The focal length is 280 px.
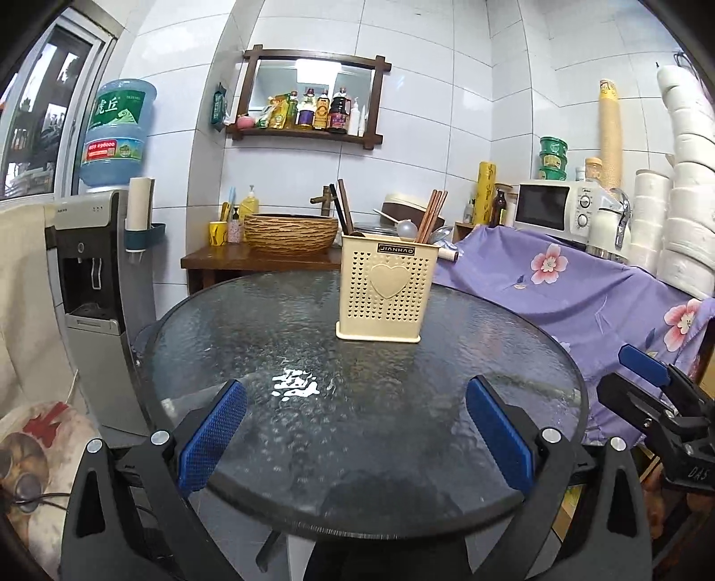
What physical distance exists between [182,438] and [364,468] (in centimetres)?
17.2

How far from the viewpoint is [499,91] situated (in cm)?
115.1

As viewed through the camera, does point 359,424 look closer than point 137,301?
Yes

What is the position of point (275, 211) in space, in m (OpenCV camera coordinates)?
(-0.409, -0.445, 1.273)

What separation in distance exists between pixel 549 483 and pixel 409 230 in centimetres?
42.8

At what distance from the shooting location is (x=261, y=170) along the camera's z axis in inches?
46.89

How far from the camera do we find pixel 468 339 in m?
0.464

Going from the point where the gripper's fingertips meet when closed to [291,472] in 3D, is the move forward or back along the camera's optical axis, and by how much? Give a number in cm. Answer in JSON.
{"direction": "forward", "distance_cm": 5.3}

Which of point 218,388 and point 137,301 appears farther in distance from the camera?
point 137,301

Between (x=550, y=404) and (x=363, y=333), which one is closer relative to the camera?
(x=550, y=404)

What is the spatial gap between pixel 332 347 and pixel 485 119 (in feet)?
5.539

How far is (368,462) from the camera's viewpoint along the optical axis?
205 mm

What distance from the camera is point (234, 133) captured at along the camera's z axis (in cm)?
105.6

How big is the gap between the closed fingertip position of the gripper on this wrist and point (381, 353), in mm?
266

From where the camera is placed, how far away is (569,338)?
2.039 feet

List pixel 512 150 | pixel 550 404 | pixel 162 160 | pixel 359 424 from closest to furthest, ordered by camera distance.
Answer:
1. pixel 359 424
2. pixel 550 404
3. pixel 162 160
4. pixel 512 150

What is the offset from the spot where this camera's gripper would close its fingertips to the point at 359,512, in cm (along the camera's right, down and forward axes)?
(0.2, 11.8, 2.4)

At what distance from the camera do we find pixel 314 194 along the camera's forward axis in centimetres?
128.7

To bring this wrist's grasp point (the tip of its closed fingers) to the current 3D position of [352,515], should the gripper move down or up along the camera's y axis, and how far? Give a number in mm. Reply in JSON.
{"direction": "down", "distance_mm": 118}

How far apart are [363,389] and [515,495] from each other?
20.5cm

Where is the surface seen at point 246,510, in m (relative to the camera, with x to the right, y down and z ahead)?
(-0.081, 0.154, 0.145)

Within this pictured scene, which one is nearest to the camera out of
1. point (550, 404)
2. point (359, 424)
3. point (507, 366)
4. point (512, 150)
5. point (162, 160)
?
point (359, 424)

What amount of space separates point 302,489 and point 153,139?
3.870ft

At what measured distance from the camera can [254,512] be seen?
0.467 ft

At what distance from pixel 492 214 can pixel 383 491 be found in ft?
4.309

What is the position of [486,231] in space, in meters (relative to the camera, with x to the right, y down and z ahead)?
(0.621, -0.333, 1.188)

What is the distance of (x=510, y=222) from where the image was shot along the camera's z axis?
1.139 m
